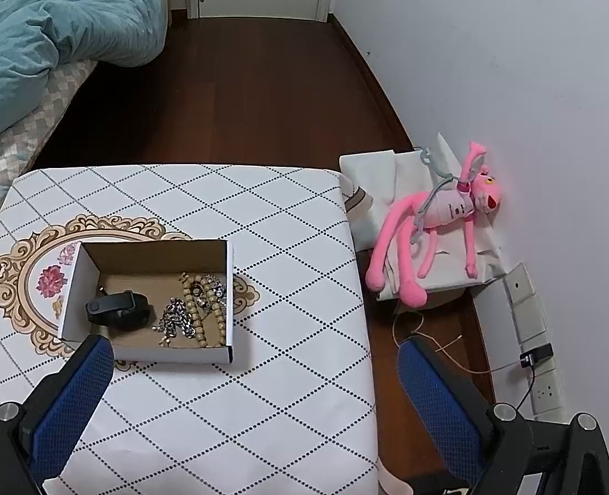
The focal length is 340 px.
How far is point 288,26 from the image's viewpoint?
6.117ft

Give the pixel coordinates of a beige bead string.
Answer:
(210,313)

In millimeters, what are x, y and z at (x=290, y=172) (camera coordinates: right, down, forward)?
(-21, -117, 530)

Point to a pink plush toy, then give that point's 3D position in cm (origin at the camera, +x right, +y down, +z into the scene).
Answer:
(441, 218), at (34.6, -6.9, 81.2)

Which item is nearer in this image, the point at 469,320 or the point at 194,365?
the point at 194,365

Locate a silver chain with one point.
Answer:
[174, 316]

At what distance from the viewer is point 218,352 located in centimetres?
31.9

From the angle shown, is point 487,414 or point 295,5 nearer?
point 487,414

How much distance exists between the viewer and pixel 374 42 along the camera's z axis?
1.404 metres

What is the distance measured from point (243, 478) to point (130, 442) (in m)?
0.127

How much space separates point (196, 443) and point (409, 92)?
1.279 m

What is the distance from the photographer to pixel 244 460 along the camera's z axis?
0.307m

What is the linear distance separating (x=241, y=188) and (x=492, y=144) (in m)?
0.668

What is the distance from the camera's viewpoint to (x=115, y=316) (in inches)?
12.83

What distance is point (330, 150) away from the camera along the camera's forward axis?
1256 millimetres

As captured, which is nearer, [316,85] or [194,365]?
[194,365]

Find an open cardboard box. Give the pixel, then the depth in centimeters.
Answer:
(74, 291), 30.9 centimeters

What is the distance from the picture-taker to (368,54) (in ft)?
4.962

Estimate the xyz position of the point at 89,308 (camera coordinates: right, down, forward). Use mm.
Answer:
(-224, 66, 306)

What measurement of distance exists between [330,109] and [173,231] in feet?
3.801

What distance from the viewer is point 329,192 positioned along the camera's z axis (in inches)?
20.47

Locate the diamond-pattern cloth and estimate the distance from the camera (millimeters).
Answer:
(258, 419), 335 millimeters
